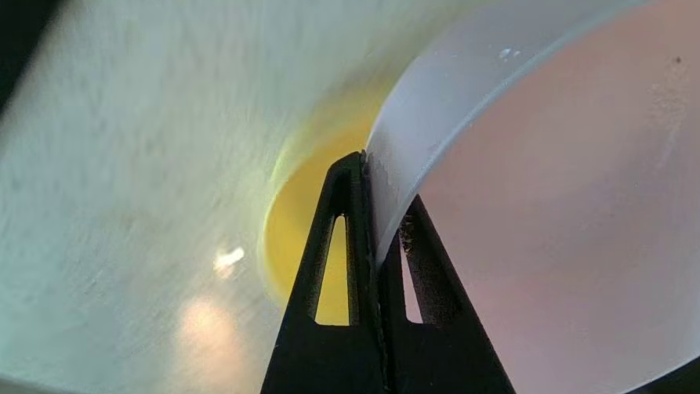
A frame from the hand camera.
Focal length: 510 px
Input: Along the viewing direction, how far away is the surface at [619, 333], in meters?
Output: 0.153 m
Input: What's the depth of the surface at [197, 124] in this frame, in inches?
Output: 8.7 in
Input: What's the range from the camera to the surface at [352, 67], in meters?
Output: 0.229 m
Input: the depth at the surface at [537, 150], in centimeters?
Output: 14.9 cm
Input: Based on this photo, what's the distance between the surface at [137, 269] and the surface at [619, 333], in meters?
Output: 0.211 m
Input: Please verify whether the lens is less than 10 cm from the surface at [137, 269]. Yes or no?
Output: no
